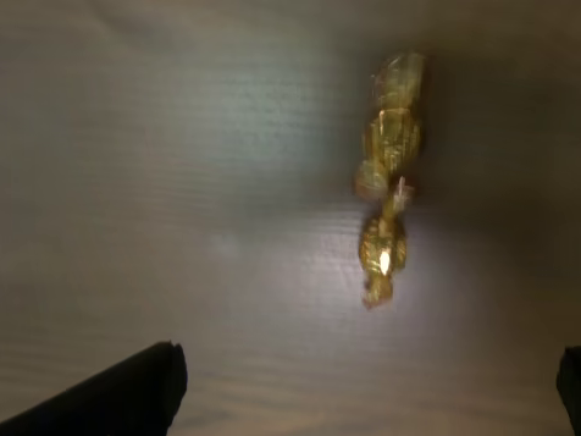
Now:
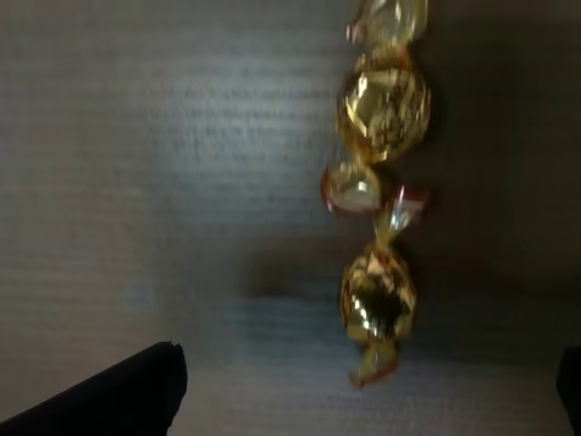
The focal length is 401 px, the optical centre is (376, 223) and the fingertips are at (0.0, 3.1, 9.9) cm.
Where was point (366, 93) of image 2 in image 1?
[382, 133]
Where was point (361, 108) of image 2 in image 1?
[379, 141]
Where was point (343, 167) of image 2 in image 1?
[366, 162]
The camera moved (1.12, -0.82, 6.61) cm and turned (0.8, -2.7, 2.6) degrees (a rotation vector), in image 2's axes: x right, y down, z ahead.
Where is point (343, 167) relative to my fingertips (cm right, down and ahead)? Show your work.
In image 1: (366, 162)
Lens distortion: small
With the camera's turn undone = (366, 162) rotated by (-0.8, 2.7, -2.6) degrees = (382, 168)
Shift in x = 382 − 343 = 39 px
Pixels from centre = 382 − 376 = 6 px
Depth = (focal length × move right − pixels from centre × move ahead) ÷ shift = (401 × 1.12 − 6 × 6.61) ÷ 39 = (449.12 − 39.66) ÷ 39 = 409.46 ÷ 39 = 10.5 cm
Right of the camera = (x − centre x) × depth ÷ focal length = (343 − 376) × 10.5 ÷ 401 = -0.9 cm
Down from the camera = (y − centre y) × depth ÷ focal length = (167 − 223) × 10.5 ÷ 401 = -1.5 cm
Offset = (right, down, depth) − fingertips = (-0.9, -1.5, 10.5) − (0.0, 3.1, 9.9) = (-0.9, -4.6, 0.6) cm
If I closed now, would that point be between the fingertips? no
